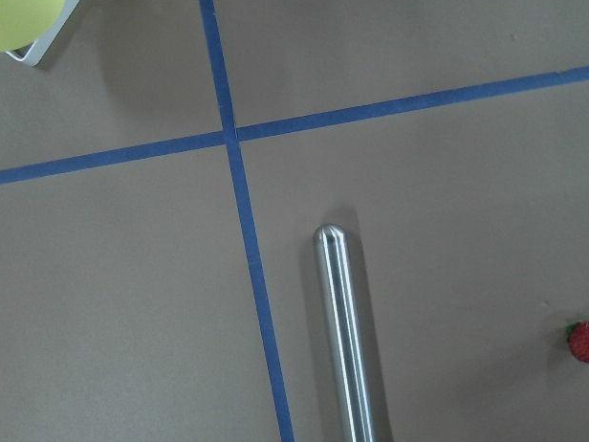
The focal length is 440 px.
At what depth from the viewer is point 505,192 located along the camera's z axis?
314mm

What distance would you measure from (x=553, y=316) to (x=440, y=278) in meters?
0.09

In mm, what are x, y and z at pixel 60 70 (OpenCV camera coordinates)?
(-163, -105, 313)

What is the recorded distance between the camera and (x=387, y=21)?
0.30 metres

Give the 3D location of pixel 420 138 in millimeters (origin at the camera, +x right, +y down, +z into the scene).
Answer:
(88, -58, 312)

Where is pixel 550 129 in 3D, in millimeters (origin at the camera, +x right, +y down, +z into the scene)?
(179, -64, 310)

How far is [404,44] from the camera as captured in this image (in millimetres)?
307

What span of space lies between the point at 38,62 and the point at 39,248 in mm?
131

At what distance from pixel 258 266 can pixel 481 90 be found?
0.20 metres

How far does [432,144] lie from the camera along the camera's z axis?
31.3cm

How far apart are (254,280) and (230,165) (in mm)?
85

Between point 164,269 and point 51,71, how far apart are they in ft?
0.52

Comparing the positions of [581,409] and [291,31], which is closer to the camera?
[291,31]

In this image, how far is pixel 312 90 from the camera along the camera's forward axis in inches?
12.23

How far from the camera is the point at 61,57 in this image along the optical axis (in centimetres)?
31.2

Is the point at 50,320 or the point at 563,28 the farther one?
the point at 50,320

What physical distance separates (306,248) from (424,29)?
0.564ft

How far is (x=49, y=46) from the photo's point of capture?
310 mm

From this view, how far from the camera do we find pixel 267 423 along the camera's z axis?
13.13 inches

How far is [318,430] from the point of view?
0.33m
